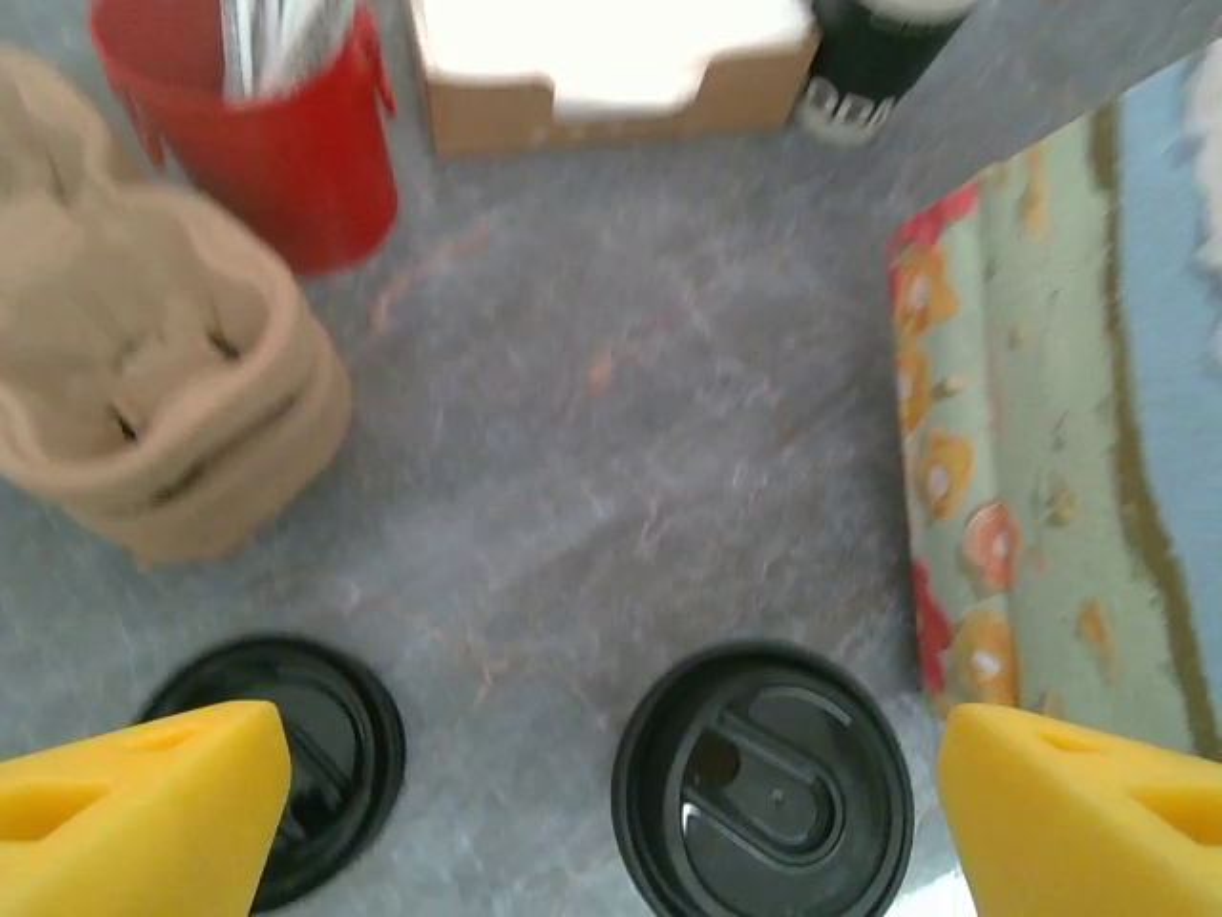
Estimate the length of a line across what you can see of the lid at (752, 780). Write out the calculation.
Actual size ~ 8.5 cm
Opposite edges: (613, 780), (907, 780)
Size in pixels = 907 - 613 = 294 px
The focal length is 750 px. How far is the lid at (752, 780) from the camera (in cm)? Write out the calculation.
Distance from the camera = focal length * actual size / size in pixels = 750 * 8.5 / 294 = 21.7 cm
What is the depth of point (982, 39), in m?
0.485
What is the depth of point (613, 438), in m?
0.366
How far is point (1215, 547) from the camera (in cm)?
19.0
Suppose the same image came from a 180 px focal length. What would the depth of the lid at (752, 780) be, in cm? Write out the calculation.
Distance from the camera = focal length * actual size / size in pixels = 180 * 8.5 / 294 = 5.2 cm
